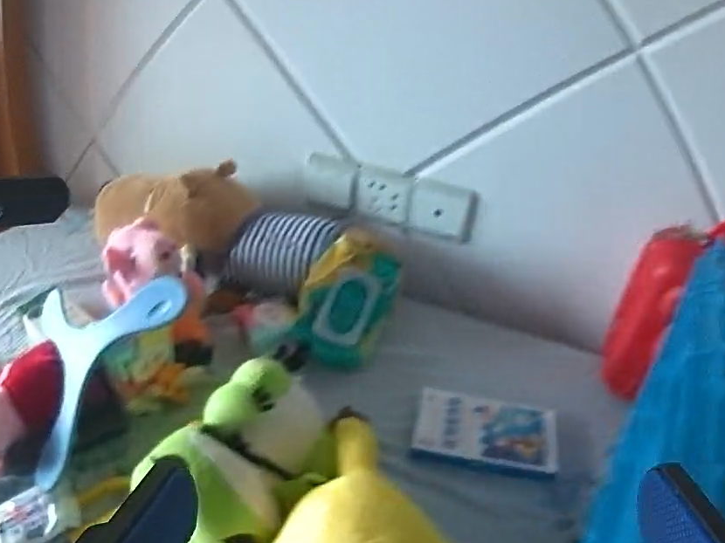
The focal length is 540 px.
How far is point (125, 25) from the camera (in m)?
0.778
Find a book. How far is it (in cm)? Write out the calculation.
Position in the image: (474, 431)
Edges: (417, 421), (557, 447)
Size in the image = √((557 - 417)² + (447 - 421)²) = 142 px
True size ≈ 16.6 cm
Depth = focal length × true size / size in the image = 540 × 16.6 / 142 = 63.1 cm
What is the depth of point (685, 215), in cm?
66.2
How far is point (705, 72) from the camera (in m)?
0.557
